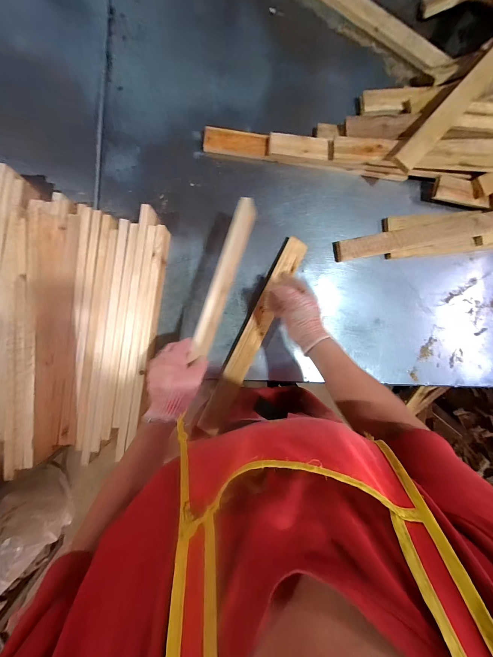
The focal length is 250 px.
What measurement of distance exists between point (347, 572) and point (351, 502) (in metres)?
0.045

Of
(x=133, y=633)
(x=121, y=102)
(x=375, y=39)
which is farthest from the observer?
(x=375, y=39)

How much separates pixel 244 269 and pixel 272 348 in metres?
0.207

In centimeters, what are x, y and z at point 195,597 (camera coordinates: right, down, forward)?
(-3.4, 17.8, 16.3)

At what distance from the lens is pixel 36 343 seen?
0.474 meters

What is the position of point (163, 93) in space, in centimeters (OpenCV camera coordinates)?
(-19.8, -55.9, 58.6)

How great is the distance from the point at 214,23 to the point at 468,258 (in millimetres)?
878

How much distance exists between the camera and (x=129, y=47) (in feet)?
1.884

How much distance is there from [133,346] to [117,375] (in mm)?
70

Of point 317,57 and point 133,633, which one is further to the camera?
point 317,57

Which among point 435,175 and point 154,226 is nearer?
point 154,226

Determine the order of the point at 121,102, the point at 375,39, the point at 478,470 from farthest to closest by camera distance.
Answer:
the point at 478,470 → the point at 375,39 → the point at 121,102

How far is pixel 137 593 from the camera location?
17.2 cm

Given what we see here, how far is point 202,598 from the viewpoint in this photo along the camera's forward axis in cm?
16.3

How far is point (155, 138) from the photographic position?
58.8 centimetres

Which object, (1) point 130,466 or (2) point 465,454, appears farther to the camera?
(2) point 465,454

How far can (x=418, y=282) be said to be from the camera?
25.71 inches

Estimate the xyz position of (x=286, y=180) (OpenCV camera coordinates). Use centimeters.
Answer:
(10.1, -37.2, 61.9)

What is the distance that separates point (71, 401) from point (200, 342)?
31.1 centimetres

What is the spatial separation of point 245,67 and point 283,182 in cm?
29.8

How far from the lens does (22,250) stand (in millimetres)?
470

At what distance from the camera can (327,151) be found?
0.578 meters

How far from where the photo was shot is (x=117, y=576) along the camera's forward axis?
0.186 metres
